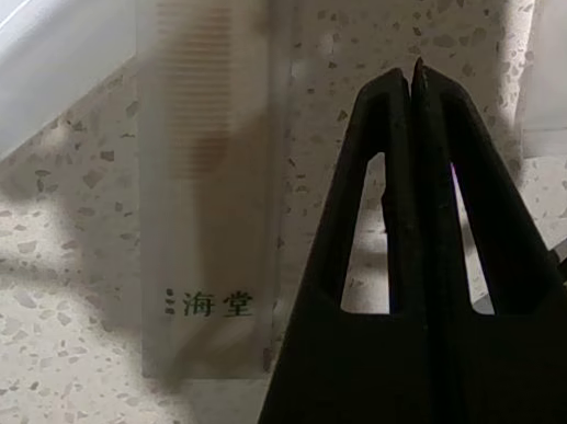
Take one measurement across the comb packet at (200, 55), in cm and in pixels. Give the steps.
Actual span ≈ 3.8 cm
Opposite edges: (137, 55), (290, 55)
Span in pixels = 290 − 137 = 153 px
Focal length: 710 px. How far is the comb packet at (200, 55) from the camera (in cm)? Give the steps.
Distance from the camera = focal length × actual span ÷ span in pixels = 710 × 3.8 ÷ 153 = 17.6 cm
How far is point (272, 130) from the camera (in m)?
0.19
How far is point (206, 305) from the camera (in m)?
0.20
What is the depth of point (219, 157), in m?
0.19
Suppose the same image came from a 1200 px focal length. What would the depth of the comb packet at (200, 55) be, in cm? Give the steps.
Distance from the camera = focal length × actual span ÷ span in pixels = 1200 × 3.8 ÷ 153 = 29.8 cm
